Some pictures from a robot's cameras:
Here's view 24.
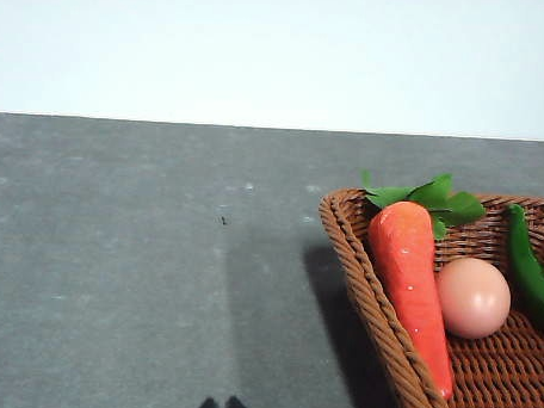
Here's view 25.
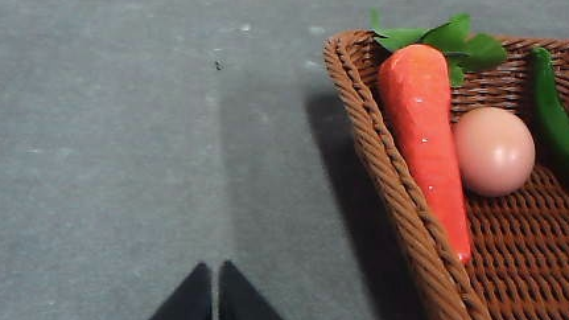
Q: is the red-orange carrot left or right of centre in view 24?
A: right
